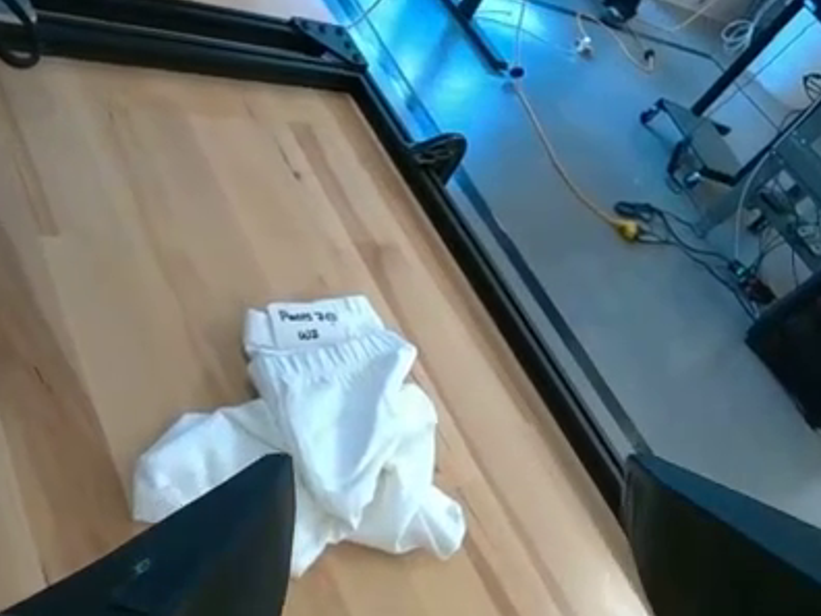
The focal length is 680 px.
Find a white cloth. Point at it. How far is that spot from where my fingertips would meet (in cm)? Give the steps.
Where the fingertips would meet: at (476, 480), depth ≈ 10.9 cm
White cloth: at (341, 413), depth ≈ 39.6 cm
Forward = object depth − fingertip depth = 39.6 − 10.9 = 28.7 cm
Right of the fingertips ≈ -5.2 cm
Down from the fingertips ≈ 1.0 cm
Total distance = √(forward² + right² + down²) = √(28.7² + (-5.2)² + 1.0²) = 29.2 cm
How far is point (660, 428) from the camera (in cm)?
212.5
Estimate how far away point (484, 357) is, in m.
0.529
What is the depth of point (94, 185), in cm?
44.5
